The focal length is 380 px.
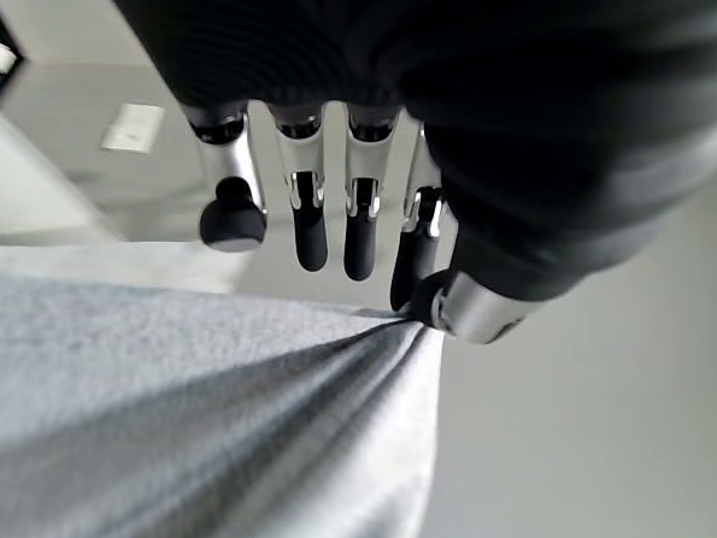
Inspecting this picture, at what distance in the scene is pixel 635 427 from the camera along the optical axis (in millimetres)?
606

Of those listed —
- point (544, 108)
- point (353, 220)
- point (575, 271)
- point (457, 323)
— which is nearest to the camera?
point (544, 108)

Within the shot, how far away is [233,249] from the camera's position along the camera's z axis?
0.132 metres

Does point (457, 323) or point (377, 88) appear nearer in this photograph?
point (377, 88)

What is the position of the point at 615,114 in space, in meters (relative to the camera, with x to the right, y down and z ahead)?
(0.030, -0.018, 0.045)

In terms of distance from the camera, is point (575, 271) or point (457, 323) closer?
point (575, 271)

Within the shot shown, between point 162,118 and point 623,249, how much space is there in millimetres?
1065

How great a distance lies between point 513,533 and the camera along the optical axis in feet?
1.678

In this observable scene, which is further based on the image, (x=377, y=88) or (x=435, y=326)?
(x=435, y=326)

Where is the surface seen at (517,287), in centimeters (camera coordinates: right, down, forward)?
(3.2, 0.4, 7.6)

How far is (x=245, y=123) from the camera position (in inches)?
5.10

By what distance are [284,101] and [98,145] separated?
38.84 inches

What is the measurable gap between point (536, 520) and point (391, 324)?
0.573 meters

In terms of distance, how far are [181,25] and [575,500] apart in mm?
705

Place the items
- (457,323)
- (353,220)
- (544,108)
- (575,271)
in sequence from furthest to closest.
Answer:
(353,220) → (457,323) → (575,271) → (544,108)

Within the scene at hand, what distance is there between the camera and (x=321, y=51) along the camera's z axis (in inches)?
2.76

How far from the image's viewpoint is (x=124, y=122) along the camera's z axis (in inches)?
35.80

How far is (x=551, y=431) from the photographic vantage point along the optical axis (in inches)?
23.29

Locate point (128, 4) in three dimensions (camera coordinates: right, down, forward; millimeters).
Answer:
(-42, -48, 72)

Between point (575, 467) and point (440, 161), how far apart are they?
67.6 cm

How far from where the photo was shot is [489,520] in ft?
1.699

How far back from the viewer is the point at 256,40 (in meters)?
0.070

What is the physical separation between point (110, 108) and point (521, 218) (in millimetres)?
1126
